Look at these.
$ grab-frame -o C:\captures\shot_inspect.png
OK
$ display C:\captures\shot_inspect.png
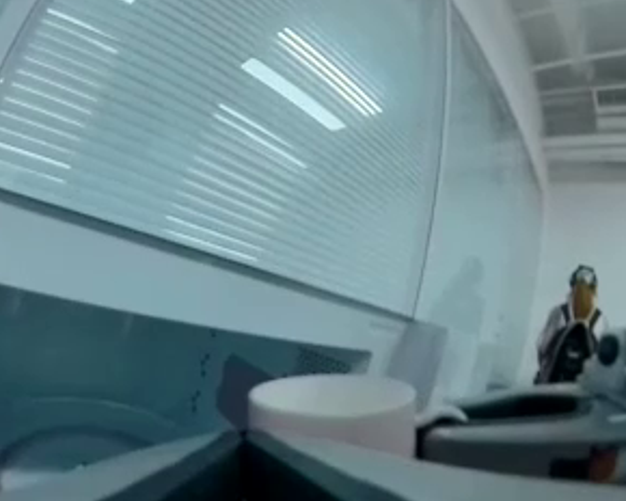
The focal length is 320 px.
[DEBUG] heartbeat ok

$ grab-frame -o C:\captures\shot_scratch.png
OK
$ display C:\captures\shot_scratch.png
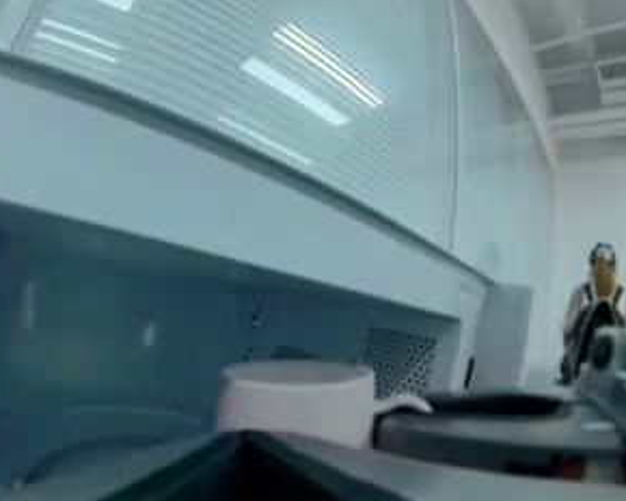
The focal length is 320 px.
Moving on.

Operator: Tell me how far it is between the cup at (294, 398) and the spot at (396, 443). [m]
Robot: Approx. 0.050 m.
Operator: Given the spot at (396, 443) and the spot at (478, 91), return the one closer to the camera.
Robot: The spot at (396, 443).
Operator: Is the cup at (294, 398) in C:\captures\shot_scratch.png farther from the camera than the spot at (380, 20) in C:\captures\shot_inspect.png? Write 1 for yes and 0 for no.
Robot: 0
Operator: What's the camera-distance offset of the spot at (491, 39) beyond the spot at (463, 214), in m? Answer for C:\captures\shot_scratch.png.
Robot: Approx. 0.517 m.
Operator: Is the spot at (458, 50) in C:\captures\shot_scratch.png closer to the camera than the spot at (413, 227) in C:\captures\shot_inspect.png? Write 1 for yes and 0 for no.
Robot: 0
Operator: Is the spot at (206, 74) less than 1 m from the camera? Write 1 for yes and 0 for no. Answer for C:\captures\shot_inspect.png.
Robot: 1
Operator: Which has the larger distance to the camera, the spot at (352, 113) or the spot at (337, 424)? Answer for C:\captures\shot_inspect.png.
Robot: The spot at (352, 113).
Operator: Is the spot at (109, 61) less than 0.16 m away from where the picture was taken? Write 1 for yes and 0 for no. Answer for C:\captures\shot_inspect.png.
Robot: 0
